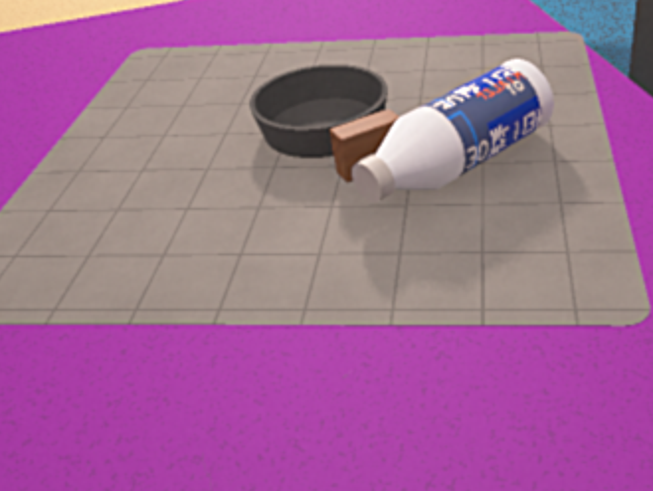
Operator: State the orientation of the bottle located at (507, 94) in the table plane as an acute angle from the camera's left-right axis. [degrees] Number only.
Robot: 38
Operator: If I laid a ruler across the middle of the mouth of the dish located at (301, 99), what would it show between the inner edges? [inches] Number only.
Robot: 4
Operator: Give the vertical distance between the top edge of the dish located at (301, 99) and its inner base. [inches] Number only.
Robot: 1
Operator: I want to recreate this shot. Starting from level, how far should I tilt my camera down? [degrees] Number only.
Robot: 37
